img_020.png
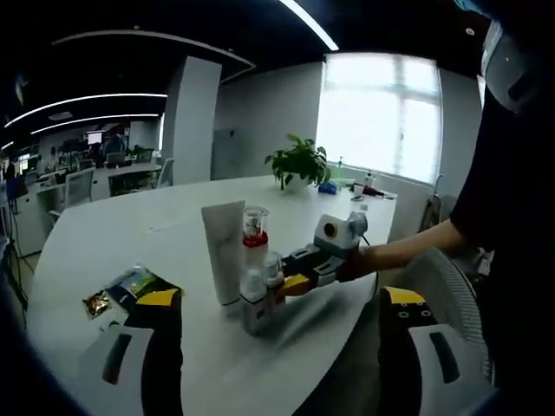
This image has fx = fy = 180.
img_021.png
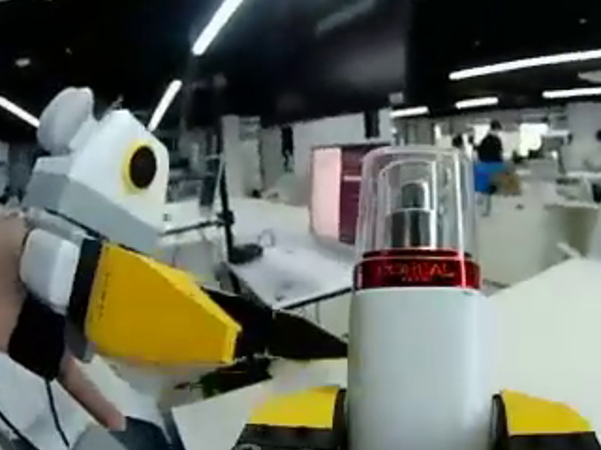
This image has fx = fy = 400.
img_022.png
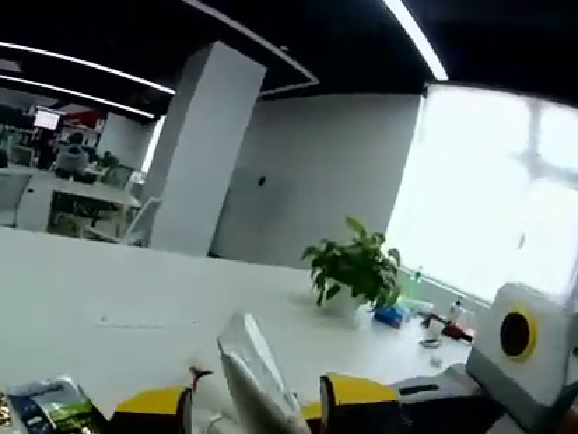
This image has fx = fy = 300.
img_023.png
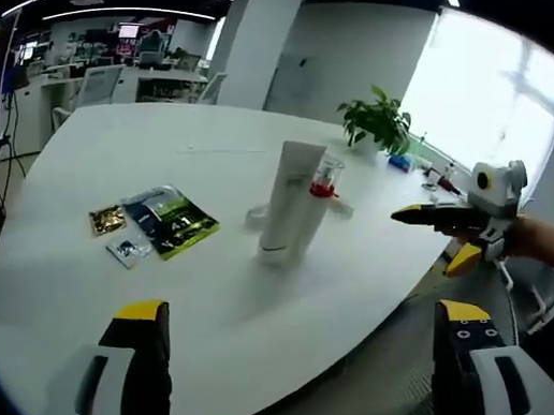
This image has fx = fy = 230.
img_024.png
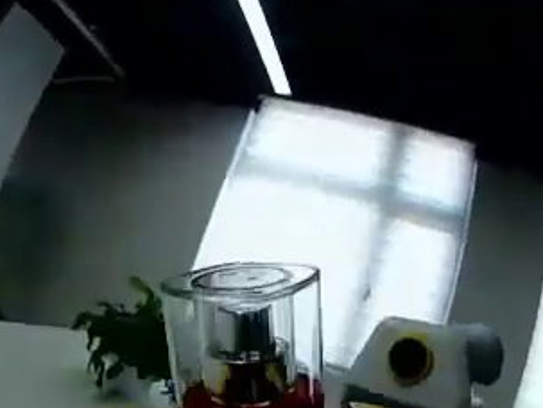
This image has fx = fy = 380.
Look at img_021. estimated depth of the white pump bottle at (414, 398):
9 centimetres
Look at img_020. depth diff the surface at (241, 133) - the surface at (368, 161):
110 centimetres
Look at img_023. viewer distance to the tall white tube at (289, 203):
28 centimetres
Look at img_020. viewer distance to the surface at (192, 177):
279 centimetres
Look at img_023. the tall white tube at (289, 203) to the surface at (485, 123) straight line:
244 centimetres
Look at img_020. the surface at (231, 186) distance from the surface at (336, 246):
97 centimetres
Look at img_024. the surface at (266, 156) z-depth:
287 centimetres
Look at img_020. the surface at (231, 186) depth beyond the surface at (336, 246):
86 centimetres
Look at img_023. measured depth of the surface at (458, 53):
140 centimetres
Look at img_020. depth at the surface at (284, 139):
277 centimetres
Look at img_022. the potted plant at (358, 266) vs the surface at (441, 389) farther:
The potted plant at (358, 266)
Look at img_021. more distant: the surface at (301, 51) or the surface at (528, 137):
The surface at (528, 137)
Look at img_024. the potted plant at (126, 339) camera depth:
96 centimetres
